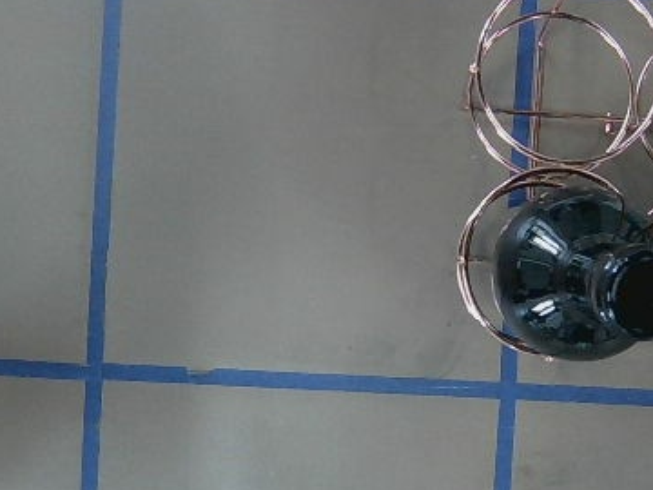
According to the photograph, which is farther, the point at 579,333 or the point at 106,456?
the point at 106,456

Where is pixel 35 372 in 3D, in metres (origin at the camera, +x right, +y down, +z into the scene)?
(-0.170, 0.076, 0.516)

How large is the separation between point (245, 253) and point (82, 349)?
11.2 centimetres

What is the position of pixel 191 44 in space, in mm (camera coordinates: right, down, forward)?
(-77, -116, 510)

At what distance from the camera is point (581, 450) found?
1.557 feet

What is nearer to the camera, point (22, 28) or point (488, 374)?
point (488, 374)

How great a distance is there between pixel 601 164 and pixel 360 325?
17.0 cm

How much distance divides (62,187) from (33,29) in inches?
3.67

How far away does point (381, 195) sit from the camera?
49.3 centimetres

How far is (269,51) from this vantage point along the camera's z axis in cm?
50.4

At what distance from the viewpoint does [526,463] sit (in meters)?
0.48

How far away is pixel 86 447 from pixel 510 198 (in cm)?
29.0

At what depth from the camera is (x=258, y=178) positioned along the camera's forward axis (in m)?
0.50

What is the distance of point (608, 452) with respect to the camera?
0.47 meters

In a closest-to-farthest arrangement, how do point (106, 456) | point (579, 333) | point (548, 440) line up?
point (579, 333), point (548, 440), point (106, 456)

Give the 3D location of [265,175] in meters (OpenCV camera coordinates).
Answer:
(-0.035, -0.041, 0.502)

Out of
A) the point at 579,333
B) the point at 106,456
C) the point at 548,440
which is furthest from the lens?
the point at 106,456

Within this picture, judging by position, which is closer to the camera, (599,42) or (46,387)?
(599,42)

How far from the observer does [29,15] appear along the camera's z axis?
522mm

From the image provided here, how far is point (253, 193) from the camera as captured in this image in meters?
0.50

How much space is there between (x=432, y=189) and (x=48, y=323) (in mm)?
239

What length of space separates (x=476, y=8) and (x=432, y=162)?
3.67 inches

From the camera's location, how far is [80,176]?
51.6 centimetres
